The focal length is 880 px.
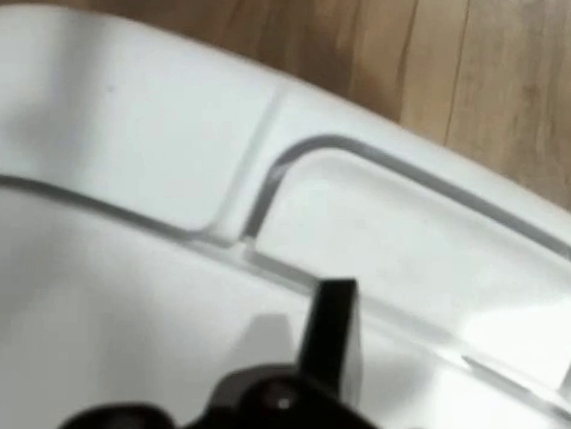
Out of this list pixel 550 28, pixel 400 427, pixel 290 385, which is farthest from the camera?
pixel 550 28

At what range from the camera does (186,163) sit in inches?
8.30

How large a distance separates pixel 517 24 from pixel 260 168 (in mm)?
610

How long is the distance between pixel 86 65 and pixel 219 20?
58.6 cm

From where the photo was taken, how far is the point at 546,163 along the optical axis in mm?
772

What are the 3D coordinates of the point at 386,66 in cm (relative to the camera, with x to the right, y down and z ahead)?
(8.9, -13.1, 77.5)

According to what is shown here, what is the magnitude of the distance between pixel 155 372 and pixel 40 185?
1.94 inches

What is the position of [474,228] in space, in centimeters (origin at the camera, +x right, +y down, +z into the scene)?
(4.6, 0.3, 21.1)

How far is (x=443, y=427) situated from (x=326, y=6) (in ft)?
2.02

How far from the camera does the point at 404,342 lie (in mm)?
207

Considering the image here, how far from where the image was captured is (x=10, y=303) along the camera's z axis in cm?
20.8

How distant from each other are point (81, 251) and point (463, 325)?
9.0cm

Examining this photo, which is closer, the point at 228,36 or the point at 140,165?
the point at 140,165

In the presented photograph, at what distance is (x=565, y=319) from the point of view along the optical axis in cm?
21.0

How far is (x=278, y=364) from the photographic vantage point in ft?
0.67

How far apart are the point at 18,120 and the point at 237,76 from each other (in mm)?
49

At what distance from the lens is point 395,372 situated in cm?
20.6

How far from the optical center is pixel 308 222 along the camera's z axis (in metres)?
0.21

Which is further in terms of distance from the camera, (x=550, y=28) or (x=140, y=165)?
(x=550, y=28)

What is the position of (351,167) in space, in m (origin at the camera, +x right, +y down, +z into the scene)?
(0.016, -0.011, 0.212)

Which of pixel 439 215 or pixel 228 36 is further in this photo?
pixel 228 36

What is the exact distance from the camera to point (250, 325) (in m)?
0.21

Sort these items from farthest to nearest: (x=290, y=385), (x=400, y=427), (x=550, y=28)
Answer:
(x=550, y=28), (x=400, y=427), (x=290, y=385)
